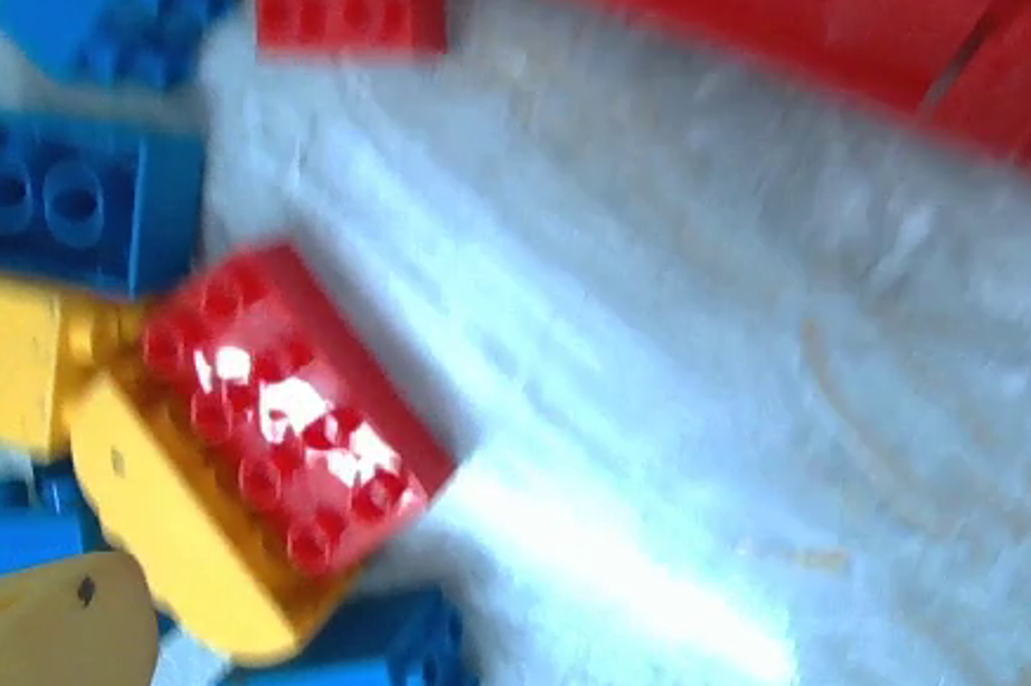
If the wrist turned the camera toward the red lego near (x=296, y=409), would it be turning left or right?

left

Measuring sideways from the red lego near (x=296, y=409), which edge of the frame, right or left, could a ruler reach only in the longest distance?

right

